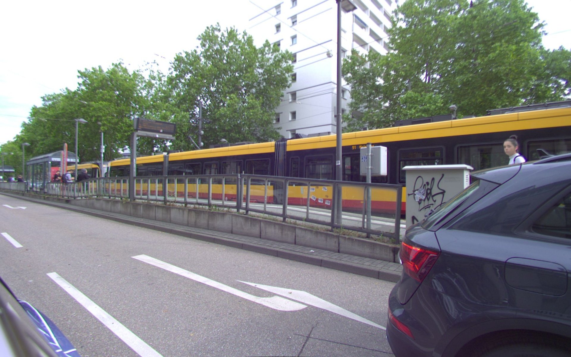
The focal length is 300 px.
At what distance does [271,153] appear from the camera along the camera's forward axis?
1461 centimetres

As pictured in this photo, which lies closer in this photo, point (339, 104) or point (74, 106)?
point (339, 104)

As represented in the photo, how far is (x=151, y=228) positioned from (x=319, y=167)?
7.02 meters

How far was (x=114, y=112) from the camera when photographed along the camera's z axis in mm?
39095

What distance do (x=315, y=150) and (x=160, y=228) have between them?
703 cm

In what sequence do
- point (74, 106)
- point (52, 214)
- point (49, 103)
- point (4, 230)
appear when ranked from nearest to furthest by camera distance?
point (4, 230) < point (52, 214) < point (74, 106) < point (49, 103)

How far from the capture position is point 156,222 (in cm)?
947

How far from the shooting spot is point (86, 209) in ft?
45.5

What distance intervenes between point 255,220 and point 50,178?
69.7 feet

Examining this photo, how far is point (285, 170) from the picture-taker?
1415 centimetres

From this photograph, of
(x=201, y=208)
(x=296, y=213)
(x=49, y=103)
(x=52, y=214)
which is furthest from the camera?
(x=49, y=103)

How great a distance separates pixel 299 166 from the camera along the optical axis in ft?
52.9

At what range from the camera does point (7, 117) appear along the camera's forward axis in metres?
35.9

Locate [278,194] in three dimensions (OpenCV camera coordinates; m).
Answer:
(-0.14, 0.81, 14.31)

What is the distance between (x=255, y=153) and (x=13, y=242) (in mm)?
9928

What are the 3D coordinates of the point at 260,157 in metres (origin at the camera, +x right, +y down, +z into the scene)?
(-1.00, -0.96, 14.83)

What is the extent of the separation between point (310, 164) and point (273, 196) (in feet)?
8.84

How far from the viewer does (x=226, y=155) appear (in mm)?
16855

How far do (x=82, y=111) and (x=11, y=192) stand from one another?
53.1 ft

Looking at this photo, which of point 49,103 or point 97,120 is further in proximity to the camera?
point 49,103

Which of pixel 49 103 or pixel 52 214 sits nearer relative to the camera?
pixel 52 214

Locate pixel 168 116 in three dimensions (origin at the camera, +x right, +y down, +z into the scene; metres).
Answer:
(-13.45, -7.10, 35.40)

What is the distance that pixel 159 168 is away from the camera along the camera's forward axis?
73.1 ft
